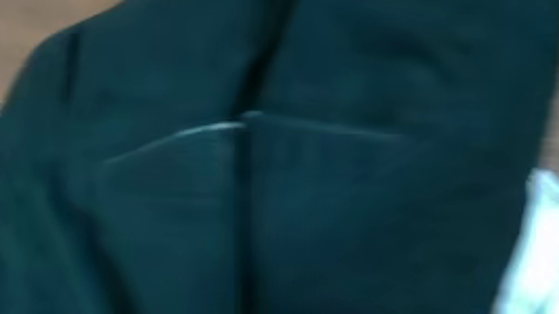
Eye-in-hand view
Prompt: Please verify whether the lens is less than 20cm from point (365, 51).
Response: No

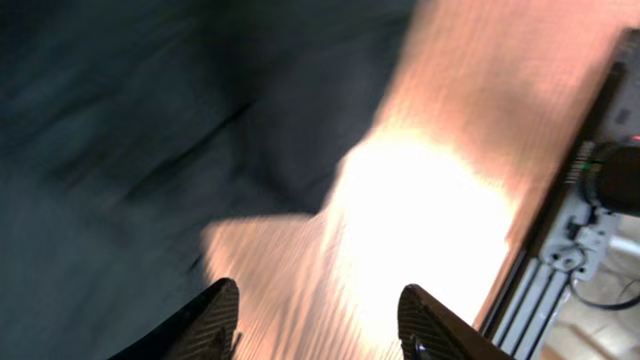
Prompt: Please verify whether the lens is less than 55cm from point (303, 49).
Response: Yes

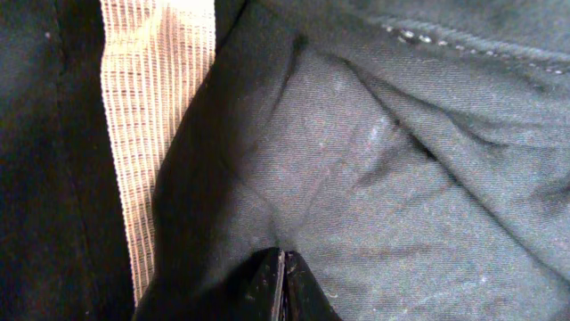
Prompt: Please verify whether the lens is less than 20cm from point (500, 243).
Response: Yes

